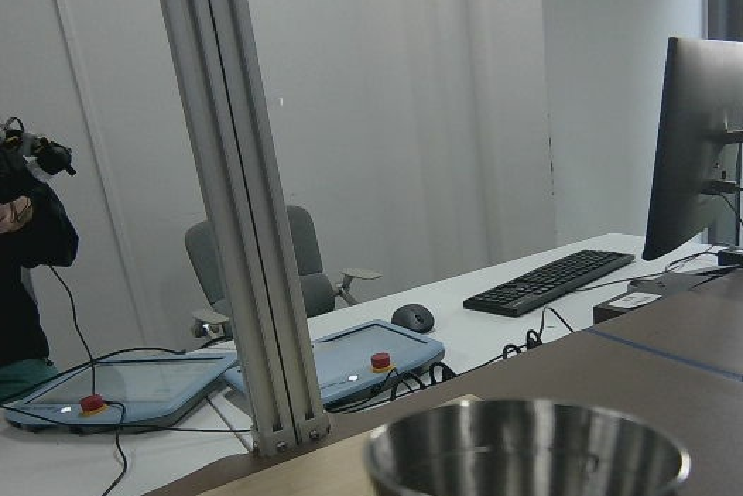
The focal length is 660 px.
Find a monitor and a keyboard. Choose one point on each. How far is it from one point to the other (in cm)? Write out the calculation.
Monitor: pixel (708, 72), depth: about 101.0 cm
Keyboard: pixel (519, 296), depth: about 130.5 cm
Difference across the image: about 42.4 cm
Depth difference = 130.5 - 101.0 = 29.5 cm
Total distance = sqrt(difference across the image^2 + depth difference^2) = sqrt(42.4^2 + 29.5^2) = 51.7 cm
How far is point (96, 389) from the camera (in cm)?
102.3
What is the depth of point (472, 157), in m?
2.685
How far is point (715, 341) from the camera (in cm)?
76.5
